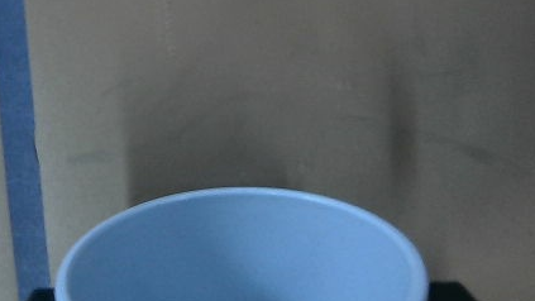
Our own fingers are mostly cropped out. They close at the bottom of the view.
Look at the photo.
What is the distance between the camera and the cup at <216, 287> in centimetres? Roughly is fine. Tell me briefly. Roughly 16 centimeters from the viewpoint.
